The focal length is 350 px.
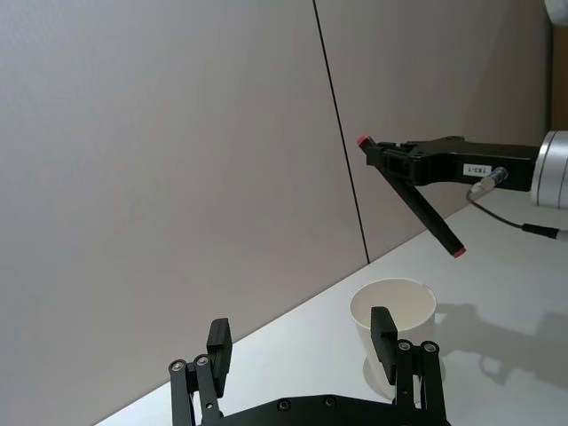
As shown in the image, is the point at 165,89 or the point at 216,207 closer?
the point at 165,89

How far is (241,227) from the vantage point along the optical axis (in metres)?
0.501

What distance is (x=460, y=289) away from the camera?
0.513 m

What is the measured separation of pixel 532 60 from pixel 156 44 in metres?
0.798

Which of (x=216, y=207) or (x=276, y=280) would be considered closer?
(x=216, y=207)

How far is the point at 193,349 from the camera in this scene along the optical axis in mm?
496

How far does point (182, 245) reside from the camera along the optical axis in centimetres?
46.3

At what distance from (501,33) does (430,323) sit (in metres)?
0.663

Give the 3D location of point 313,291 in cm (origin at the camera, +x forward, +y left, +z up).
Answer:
(58.4, -4.7, -14.0)

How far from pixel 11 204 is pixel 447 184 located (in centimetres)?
70.9

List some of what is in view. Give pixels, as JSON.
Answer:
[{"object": "pen holder", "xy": [392, 306]}]

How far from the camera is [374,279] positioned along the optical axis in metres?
0.585

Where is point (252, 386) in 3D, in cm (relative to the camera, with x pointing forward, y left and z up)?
(44.0, 4.2, -22.6)

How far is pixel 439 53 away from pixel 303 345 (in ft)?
1.815

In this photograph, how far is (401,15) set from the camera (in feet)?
1.865

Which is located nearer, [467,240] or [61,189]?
[61,189]

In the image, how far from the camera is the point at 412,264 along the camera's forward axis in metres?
0.601

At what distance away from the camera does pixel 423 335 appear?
1.043 feet
